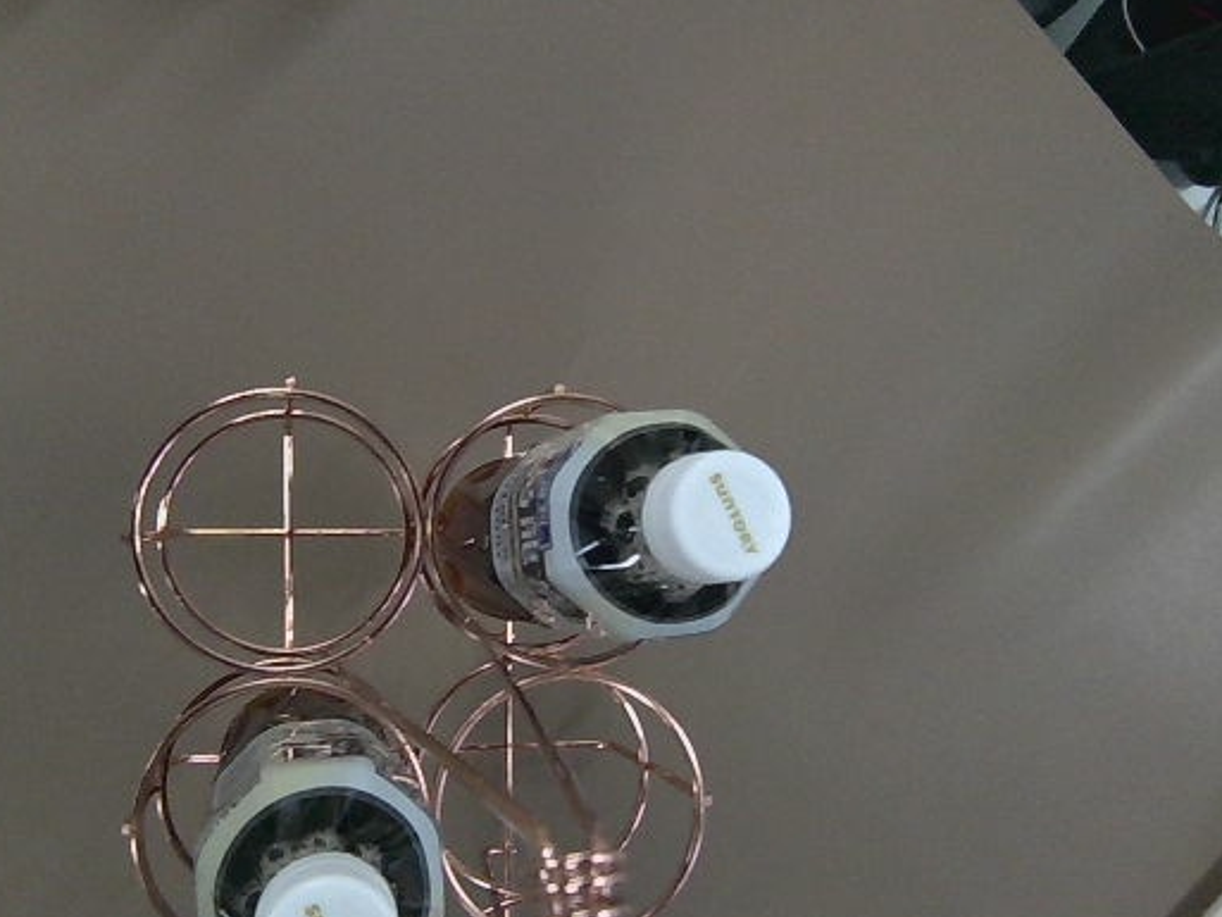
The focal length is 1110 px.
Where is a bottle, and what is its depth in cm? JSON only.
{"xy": [632, 477], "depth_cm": 27.4}
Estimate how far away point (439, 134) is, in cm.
51.6
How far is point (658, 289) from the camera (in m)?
0.53
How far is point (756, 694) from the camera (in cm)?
54.8
